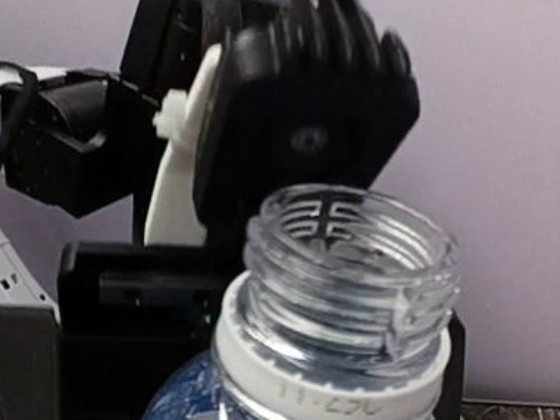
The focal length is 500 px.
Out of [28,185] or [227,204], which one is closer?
[227,204]

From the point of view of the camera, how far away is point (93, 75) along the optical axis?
0.249 metres

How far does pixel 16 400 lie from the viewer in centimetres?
9.6

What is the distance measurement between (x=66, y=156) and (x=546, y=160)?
0.464 meters

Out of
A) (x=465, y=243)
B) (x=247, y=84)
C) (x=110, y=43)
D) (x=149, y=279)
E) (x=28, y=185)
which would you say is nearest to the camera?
(x=247, y=84)

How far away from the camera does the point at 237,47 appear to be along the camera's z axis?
8.3 cm

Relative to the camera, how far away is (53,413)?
0.318ft

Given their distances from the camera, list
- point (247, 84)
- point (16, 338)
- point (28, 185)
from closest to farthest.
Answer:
1. point (247, 84)
2. point (16, 338)
3. point (28, 185)

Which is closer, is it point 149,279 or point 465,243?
point 149,279

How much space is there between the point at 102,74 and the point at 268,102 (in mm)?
204

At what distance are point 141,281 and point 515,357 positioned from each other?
0.588 meters

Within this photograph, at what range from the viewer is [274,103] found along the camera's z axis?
0.089 metres

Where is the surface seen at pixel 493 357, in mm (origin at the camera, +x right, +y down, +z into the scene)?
(274, 184, 584)

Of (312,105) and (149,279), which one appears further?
(149,279)

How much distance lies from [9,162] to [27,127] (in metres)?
0.029

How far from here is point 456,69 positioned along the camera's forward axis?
45.4cm

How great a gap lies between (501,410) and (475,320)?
0.394 ft

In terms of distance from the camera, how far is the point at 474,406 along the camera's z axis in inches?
21.61

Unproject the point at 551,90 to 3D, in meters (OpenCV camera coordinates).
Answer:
(0.274, -0.127, 0.452)

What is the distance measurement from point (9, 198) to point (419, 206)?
473 millimetres

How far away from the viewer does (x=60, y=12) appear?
0.455m

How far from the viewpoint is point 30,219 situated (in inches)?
22.06

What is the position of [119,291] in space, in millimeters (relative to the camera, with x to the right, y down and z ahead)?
(-44, 22, 132)
